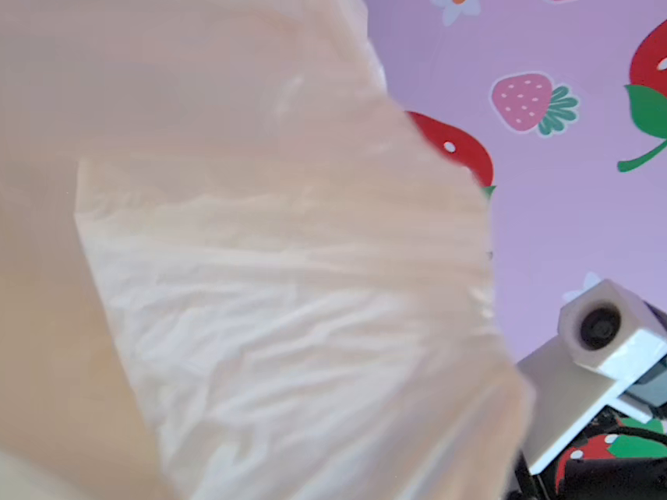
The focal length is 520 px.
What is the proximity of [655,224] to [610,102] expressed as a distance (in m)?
0.14

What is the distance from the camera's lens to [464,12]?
72.4cm

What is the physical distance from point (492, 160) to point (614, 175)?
0.438 ft

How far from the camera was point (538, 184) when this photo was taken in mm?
722

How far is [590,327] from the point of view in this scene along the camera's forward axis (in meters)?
0.26

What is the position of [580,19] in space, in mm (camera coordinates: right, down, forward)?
(281, -255, 688)

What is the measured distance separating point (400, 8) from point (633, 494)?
2.034 feet

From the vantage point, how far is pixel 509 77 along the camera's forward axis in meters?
0.72

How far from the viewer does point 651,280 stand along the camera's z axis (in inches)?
27.52

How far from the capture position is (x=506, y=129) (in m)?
0.73

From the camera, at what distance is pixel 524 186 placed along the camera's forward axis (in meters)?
0.73

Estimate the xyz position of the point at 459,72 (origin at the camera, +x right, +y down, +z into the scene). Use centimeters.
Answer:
(15.6, -21.7, 73.4)

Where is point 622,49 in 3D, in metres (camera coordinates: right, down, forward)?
(0.322, -0.216, 0.680)

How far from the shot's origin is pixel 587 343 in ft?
0.85

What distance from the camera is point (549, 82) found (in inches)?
27.75
